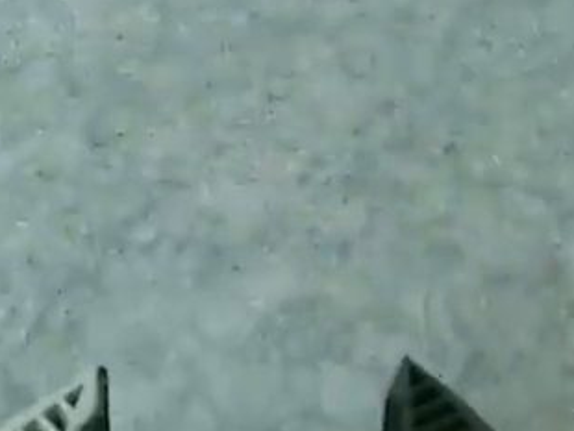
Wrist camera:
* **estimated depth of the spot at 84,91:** 26 cm.
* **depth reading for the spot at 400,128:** 26 cm.
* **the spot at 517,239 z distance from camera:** 24 cm.
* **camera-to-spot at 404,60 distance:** 28 cm.
